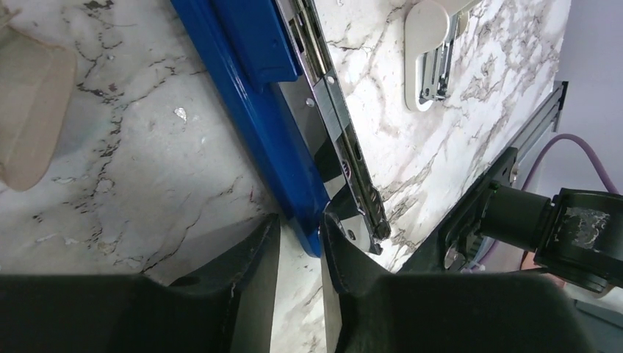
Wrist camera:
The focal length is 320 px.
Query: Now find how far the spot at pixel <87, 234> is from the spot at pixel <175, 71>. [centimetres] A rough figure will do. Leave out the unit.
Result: 6
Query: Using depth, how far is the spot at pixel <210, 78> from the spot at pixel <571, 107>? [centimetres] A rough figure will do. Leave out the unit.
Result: 62
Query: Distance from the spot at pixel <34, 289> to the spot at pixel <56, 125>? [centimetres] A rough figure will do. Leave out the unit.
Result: 5
